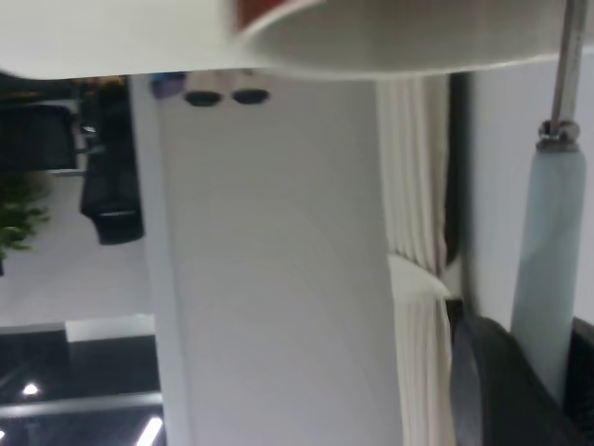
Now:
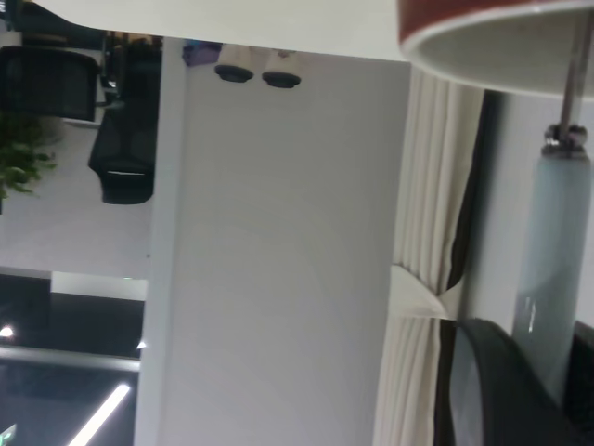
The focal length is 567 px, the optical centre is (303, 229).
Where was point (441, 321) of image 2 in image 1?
[445, 301]
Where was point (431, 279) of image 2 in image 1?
[428, 261]
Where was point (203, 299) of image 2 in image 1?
[213, 322]
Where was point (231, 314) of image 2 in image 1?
[242, 331]
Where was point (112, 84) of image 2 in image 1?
[90, 129]
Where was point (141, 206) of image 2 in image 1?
[137, 243]
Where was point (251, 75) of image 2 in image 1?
[220, 97]
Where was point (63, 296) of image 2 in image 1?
[80, 344]
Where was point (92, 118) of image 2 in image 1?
[75, 165]
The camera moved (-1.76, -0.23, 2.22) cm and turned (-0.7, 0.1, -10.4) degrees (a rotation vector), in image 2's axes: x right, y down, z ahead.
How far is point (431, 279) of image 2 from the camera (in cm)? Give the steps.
In image 1: (428, 261)
Lens distortion: small
Corrected for the turn = (428, 261) rotated by (0.7, -0.1, 10.4) degrees = (420, 276)
Shift in x = 420 - 431 = -11 px
Pixels from centre = 420 - 303 = 117 px
Depth = (focal length * move right - pixels from centre * move ahead) / shift = (567 * (-1.76) - 117 * 2.22) / (-11) = (-997.92 - 259.74) / (-11) = -1257.66 / (-11) = 114.3 cm
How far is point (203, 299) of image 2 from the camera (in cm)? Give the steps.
In image 1: (213, 322)
Lens distortion: small
Corrected for the turn = (213, 322) rotated by (0.7, -0.1, 10.4) degrees = (197, 297)
Shift in x = 197 - 203 = -6 px, too small to triangulate
Depth by eye ≈ 138.0 cm
